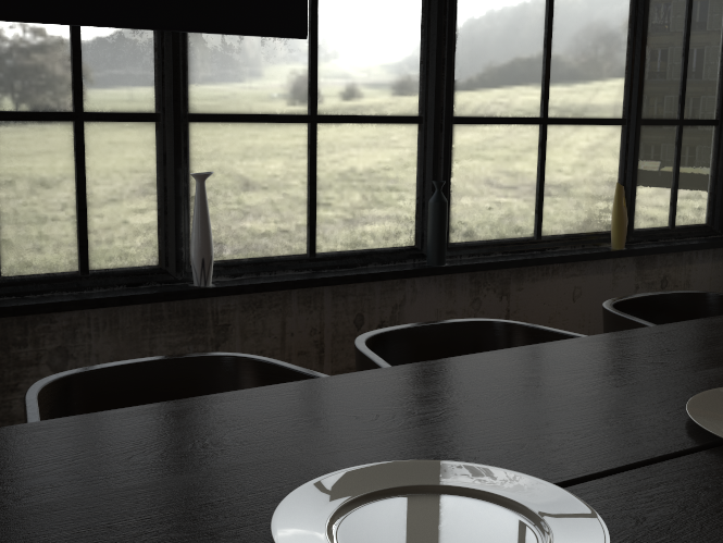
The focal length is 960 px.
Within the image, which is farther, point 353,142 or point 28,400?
point 353,142

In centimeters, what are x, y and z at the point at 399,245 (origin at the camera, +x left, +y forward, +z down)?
(-16, 404, -11)

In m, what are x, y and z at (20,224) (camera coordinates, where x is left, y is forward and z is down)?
(1.13, 3.23, -0.15)

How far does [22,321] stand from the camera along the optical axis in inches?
125

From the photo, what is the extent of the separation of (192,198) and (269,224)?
0.33m

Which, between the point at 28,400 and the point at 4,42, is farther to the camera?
the point at 4,42

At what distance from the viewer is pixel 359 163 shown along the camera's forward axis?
3.87 meters

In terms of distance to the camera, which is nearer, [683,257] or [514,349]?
[514,349]

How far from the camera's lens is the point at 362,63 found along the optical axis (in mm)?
3809

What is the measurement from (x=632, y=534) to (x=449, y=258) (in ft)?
8.71

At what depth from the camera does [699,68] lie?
4833 mm

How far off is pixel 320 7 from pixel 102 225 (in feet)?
3.82

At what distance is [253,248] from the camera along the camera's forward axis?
12.1 ft

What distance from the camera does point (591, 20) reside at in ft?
14.4

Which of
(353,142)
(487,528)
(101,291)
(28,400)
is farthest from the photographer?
(353,142)

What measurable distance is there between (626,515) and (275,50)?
247 cm

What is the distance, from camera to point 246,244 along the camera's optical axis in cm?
367

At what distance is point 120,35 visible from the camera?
3.30m

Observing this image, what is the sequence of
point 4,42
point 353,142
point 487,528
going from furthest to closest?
point 353,142, point 4,42, point 487,528

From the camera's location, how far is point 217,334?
3556 mm

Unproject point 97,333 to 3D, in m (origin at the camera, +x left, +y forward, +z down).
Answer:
(0.90, 3.32, 0.21)

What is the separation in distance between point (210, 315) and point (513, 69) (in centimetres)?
174

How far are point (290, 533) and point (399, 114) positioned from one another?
8.82 ft
